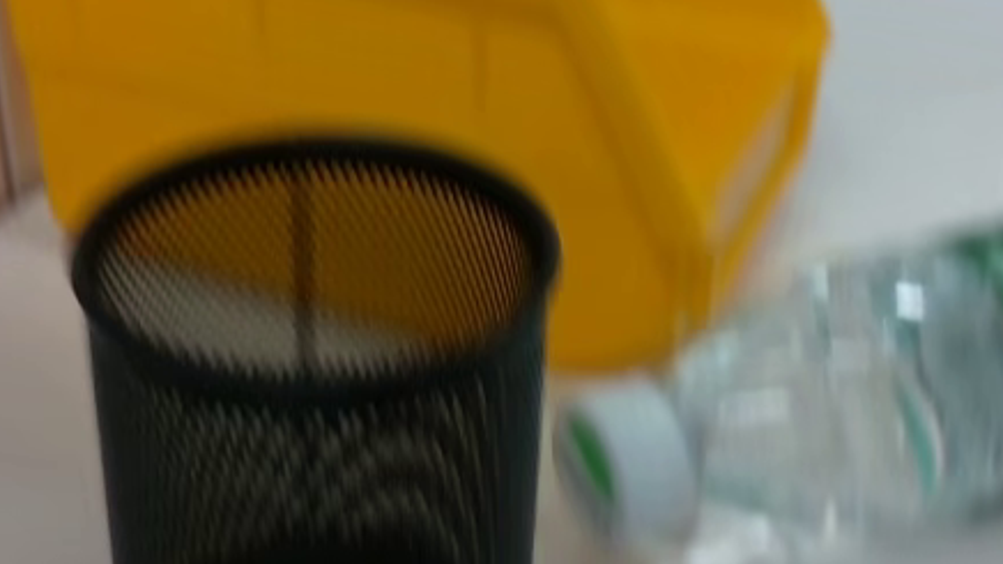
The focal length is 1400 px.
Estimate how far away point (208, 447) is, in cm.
21.0
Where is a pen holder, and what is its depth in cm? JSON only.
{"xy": [316, 452], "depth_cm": 20.8}
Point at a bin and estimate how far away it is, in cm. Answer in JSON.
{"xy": [438, 12], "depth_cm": 33.1}
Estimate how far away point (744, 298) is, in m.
0.415
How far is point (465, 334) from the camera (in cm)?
26.3
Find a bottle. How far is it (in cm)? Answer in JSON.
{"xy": [847, 406], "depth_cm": 30.3}
